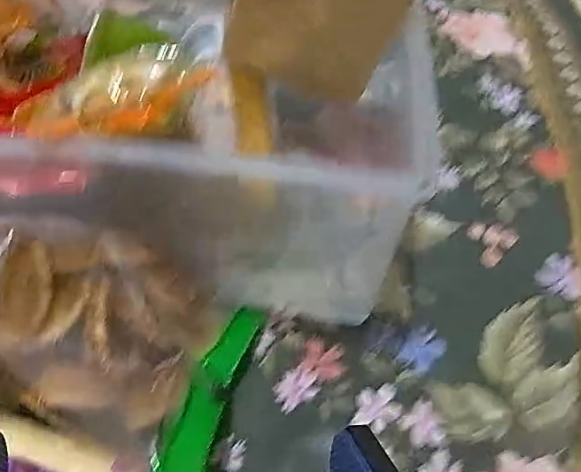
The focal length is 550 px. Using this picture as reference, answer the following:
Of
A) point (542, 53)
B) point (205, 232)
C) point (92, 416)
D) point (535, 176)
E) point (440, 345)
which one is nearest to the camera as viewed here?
point (92, 416)

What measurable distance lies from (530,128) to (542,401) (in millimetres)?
137

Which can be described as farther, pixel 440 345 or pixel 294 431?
pixel 440 345

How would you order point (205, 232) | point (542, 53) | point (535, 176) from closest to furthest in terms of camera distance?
1. point (205, 232)
2. point (535, 176)
3. point (542, 53)

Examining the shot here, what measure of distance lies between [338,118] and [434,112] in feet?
0.340

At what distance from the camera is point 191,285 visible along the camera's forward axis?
159 millimetres

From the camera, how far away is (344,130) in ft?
0.767

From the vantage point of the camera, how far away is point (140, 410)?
121 mm

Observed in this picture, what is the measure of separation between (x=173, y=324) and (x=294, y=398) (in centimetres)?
4.4

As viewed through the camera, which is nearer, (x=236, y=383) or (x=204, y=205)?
(x=204, y=205)

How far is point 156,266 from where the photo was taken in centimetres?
14.7

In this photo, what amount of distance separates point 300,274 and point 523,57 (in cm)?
21.9

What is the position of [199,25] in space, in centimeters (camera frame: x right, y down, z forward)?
(-3.5, -9.1, 22.2)

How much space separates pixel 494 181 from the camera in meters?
0.217

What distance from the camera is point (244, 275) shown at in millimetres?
162

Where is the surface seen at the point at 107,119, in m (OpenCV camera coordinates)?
(-0.047, -0.032, 0.137)

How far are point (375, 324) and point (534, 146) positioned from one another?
12.4cm

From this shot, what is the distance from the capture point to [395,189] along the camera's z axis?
0.122 meters

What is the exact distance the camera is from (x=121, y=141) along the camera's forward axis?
0.418 ft

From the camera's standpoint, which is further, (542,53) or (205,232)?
(542,53)

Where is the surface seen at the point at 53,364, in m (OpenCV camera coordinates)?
(-0.058, 0.031, 0.123)

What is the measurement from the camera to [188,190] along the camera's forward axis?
131 millimetres

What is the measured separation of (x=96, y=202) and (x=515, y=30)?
285mm
